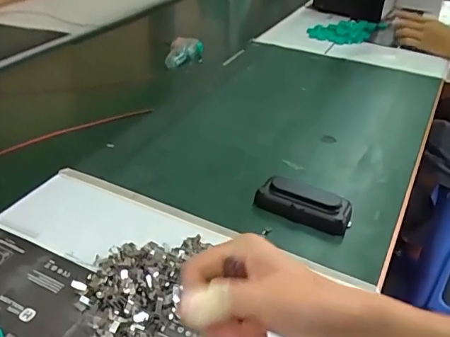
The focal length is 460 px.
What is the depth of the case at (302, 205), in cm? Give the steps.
Edge pixels: (256, 191), (351, 223)
True size ≈ 11.6 cm
Size in the image = √((351 − 256)² + (223 − 191)²) = 100 px
Depth = focal length × true size / size in the image = 460 × 11.6 / 100 = 53.4 cm
